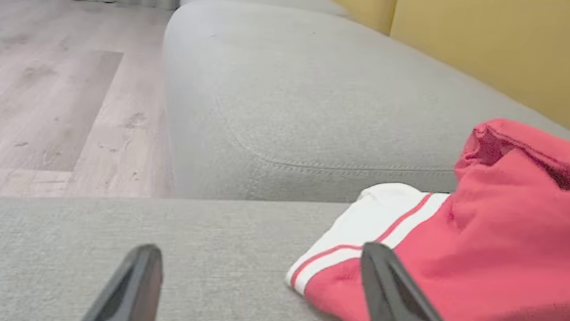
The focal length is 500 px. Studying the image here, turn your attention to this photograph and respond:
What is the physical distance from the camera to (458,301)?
21.8cm

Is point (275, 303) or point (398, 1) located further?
point (398, 1)

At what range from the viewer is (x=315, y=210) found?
354mm

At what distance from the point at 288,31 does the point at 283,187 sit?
567 mm

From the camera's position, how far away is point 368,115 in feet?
2.08

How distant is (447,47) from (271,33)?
1.573 ft

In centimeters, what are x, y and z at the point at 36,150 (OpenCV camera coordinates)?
(-60.4, -2.4, 119.4)

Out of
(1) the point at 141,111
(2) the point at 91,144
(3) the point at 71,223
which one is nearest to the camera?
(3) the point at 71,223

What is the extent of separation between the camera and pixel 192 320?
0.22 m

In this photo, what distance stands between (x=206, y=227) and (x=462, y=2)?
3.573ft

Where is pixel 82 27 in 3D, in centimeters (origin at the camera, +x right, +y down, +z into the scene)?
(-101.0, -66.3, 252.7)

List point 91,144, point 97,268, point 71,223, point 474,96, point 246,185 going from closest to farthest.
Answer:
point 97,268 → point 71,223 → point 246,185 → point 474,96 → point 91,144

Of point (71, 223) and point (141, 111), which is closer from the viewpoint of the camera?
point (71, 223)

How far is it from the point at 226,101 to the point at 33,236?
0.42 metres

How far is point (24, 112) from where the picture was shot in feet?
4.60

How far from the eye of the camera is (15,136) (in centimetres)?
125.3

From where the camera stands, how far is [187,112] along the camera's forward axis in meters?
0.80

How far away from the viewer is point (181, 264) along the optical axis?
26.7cm

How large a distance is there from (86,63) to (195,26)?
990 mm

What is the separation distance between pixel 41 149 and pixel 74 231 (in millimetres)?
1035

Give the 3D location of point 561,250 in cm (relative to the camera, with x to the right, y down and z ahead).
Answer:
(12.2, 4.0, 22.2)

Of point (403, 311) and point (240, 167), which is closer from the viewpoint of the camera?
point (403, 311)

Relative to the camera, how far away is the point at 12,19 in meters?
2.48
